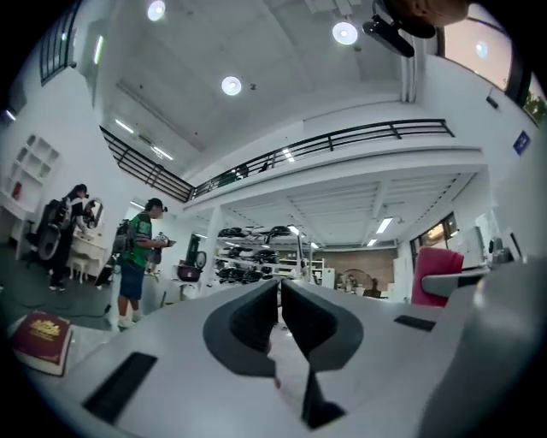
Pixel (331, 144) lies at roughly 2.239 m from the camera.
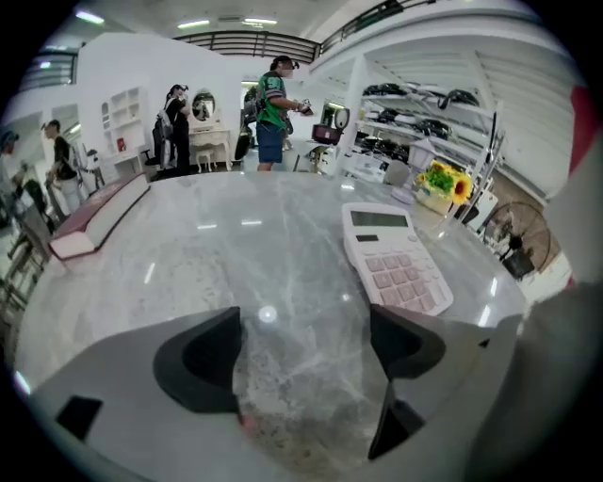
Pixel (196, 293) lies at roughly 0.101 m from the camera.
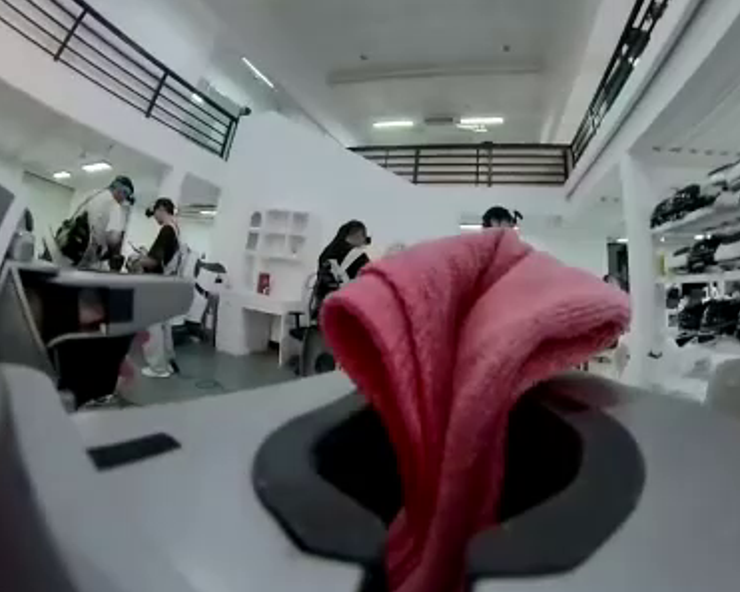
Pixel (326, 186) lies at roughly 3.855 m from the camera.
